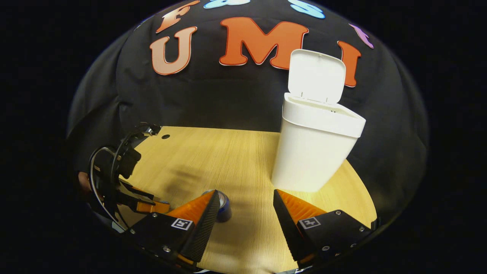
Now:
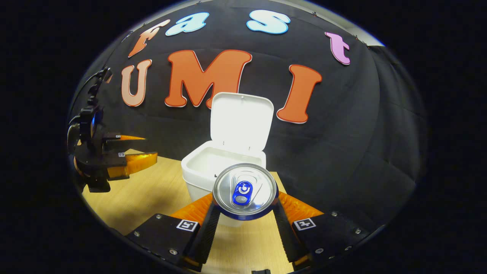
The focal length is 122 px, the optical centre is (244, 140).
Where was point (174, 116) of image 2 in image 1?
[229, 77]
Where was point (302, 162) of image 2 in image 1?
hidden
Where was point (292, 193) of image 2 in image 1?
hidden
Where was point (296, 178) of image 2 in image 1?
hidden
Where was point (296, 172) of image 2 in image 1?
hidden
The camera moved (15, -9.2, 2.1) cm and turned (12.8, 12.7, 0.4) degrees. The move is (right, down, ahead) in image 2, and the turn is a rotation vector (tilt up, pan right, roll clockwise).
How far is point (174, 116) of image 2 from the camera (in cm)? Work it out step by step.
Match in image 1: (229, 77)
Lens distortion: too large to triangulate
Depth ≈ 48.2 cm
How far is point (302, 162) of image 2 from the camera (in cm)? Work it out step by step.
Match in image 1: hidden, so can't triangulate
Depth ≈ 62.0 cm
